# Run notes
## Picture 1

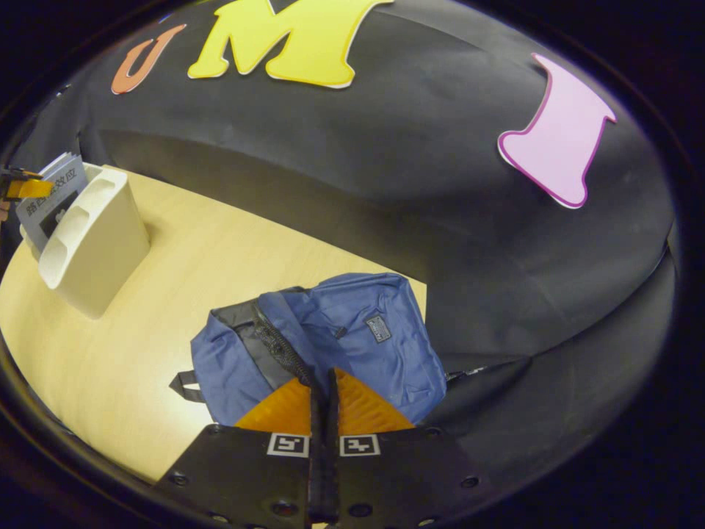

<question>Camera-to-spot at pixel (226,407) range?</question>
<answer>From the lens, the spot at pixel (226,407) is about 9.0 in away.</answer>
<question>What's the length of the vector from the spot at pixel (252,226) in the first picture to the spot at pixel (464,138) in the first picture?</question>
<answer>The straight-line distance between the spot at pixel (252,226) in the first picture and the spot at pixel (464,138) in the first picture is 17.0 in.</answer>
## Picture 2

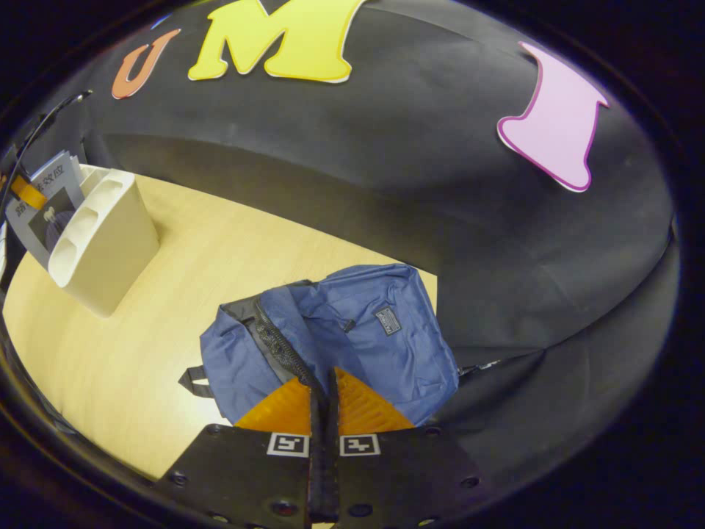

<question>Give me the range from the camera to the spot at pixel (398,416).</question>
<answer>The depth at the spot at pixel (398,416) is 3.4 in.</answer>
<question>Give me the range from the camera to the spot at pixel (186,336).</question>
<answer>In camera coordinates, the spot at pixel (186,336) has a depth of 11.4 in.</answer>
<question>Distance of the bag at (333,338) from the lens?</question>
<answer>The z-distance from the camera to the bag at (333,338) is 12.6 in.</answer>
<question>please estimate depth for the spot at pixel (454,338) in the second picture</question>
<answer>As far as I can tell, the spot at pixel (454,338) in the second picture is 22.7 in from the camera.</answer>
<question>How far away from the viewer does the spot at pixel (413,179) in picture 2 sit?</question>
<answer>The spot at pixel (413,179) in picture 2 appears at a camera distance of 13.0 in.</answer>
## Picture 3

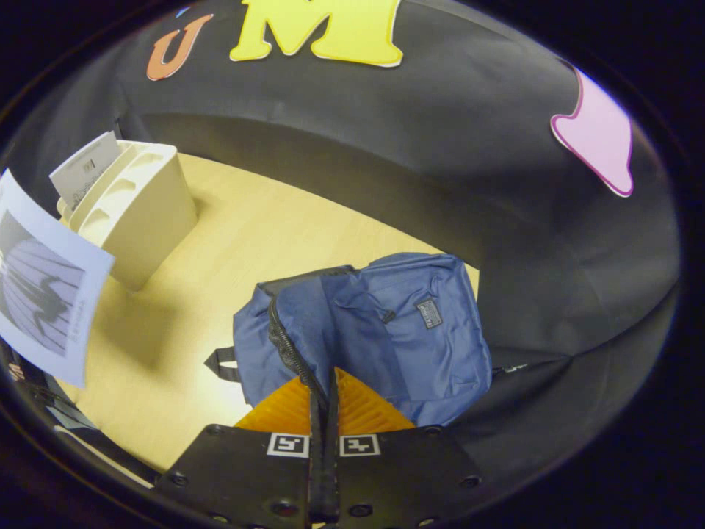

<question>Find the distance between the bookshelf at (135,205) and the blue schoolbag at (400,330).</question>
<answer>The actual distance between the bookshelf at (135,205) and the blue schoolbag at (400,330) is close to 16.9 in.</answer>
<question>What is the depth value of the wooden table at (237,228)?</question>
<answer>The distance from the camera to the wooden table at (237,228) is 15.9 in.</answer>
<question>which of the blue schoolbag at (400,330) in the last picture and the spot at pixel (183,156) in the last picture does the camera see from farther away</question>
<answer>Given the blue schoolbag at (400,330) in the last picture and the spot at pixel (183,156) in the last picture, the farther one from the lens is the spot at pixel (183,156) in the last picture.</answer>
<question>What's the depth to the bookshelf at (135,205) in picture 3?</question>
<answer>Relative to the camera, the bookshelf at (135,205) in picture 3 sits at a depth of 8.4 in.</answer>
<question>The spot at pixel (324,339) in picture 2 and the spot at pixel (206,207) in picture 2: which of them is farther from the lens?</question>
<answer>Between the spot at pixel (324,339) in picture 2 and the spot at pixel (206,207) in picture 2, the one lying at greater depth is the spot at pixel (206,207) in picture 2.</answer>
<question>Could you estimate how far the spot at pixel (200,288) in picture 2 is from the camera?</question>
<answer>Looking through the camera, the spot at pixel (200,288) in picture 2 is about 13.5 in away.</answer>
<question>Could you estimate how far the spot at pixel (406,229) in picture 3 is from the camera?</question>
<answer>The distance between the camera and the spot at pixel (406,229) in picture 3 comes out to 18.0 in.</answer>
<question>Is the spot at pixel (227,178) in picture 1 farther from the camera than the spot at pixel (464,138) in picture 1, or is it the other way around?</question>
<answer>Between the spot at pixel (227,178) in picture 1 and the spot at pixel (464,138) in picture 1, the greater distance from the camera belongs to the spot at pixel (227,178) in picture 1.</answer>
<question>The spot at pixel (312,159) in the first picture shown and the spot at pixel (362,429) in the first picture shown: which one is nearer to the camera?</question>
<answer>Of the spot at pixel (312,159) in the first picture shown and the spot at pixel (362,429) in the first picture shown, the lower depth value goes to the spot at pixel (362,429) in the first picture shown.</answer>
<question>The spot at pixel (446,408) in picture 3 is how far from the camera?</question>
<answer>The camera sees the spot at pixel (446,408) in picture 3 at a depth of 9.8 in.</answer>
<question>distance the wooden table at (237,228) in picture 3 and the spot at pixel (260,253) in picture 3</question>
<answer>The distance separating the wooden table at (237,228) in picture 3 and the spot at pixel (260,253) in picture 3 is roughly 3.2 in.</answer>
